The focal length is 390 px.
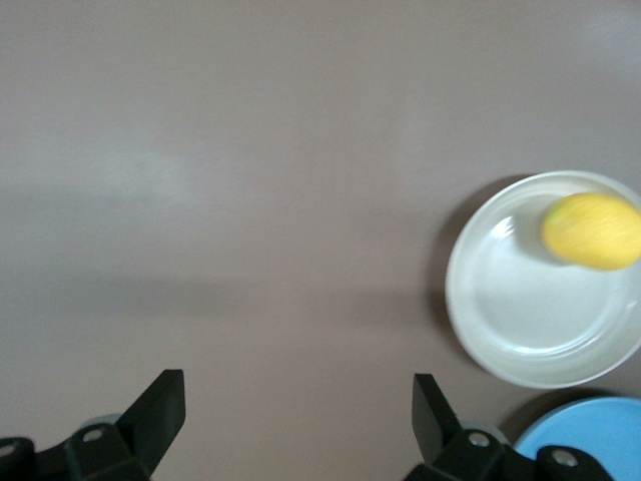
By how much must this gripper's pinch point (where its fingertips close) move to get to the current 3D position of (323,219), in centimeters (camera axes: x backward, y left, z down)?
(-19.4, -1.0, -8.5)

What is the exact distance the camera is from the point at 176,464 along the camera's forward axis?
38.4 centimetres

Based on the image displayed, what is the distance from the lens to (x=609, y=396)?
0.381 m

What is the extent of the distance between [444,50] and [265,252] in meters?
0.241

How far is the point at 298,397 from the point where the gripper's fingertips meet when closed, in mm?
230

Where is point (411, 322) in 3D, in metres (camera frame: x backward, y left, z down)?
(-0.371, -0.084, 0.074)

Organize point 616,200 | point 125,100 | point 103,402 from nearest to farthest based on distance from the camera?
point 616,200
point 125,100
point 103,402

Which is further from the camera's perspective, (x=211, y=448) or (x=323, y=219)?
(x=211, y=448)

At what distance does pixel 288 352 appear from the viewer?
0.372 m

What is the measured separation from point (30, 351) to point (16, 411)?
0.063 meters

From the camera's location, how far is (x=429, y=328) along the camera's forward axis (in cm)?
37.1

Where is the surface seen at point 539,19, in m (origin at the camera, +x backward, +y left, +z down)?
(-0.341, -0.191, -0.200)

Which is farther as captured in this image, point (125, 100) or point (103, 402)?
point (103, 402)

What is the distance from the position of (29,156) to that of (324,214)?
10.70 inches

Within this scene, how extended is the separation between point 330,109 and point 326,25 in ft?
0.237

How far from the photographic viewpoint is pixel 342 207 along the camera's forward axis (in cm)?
35.7

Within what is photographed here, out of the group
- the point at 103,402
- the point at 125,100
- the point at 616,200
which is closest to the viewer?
the point at 616,200

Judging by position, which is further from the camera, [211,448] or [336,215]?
[211,448]

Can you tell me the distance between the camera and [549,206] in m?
0.347

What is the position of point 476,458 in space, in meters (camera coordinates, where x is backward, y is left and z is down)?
(-0.097, -0.038, 0.054)

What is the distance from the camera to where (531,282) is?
358mm

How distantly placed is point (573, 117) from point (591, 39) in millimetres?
68

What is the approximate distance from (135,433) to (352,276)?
0.871 ft

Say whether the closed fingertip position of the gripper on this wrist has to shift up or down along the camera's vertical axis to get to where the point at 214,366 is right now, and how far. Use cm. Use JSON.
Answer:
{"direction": "down", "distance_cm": 5.5}

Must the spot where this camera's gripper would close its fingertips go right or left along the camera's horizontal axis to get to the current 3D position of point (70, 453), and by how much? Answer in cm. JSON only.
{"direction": "left", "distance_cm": 5.4}

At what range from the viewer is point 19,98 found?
34.2 centimetres

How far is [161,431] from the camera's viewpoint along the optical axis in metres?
0.129
